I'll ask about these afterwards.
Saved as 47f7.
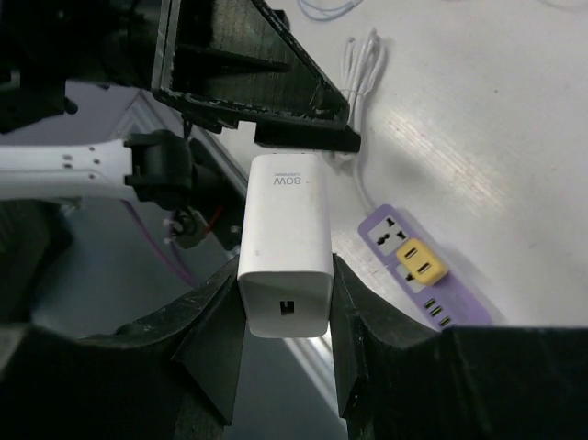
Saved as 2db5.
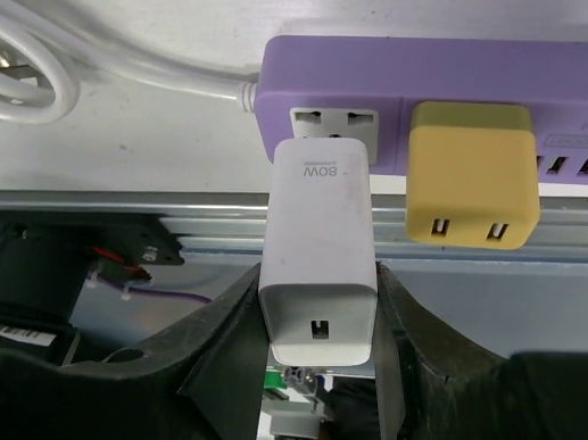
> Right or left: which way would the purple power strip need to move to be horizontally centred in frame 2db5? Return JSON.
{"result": "left"}
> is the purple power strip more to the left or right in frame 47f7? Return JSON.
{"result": "right"}
